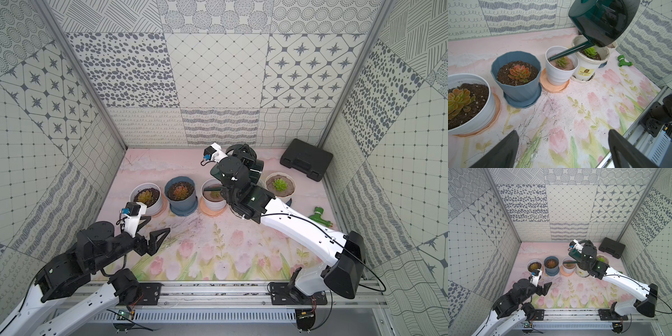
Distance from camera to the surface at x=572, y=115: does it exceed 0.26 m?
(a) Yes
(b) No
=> a
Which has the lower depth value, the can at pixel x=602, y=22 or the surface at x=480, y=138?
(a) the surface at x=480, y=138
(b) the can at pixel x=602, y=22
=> b
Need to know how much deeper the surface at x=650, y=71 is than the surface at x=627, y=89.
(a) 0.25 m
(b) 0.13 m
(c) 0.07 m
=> b
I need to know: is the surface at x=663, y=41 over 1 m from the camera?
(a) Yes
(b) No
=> b
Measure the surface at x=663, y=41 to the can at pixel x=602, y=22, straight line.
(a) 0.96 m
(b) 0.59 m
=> b
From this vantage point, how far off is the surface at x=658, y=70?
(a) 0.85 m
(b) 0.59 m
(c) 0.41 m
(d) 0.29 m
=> b
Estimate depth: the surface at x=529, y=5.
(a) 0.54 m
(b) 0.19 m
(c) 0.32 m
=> a
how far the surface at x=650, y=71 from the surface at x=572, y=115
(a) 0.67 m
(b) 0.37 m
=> a
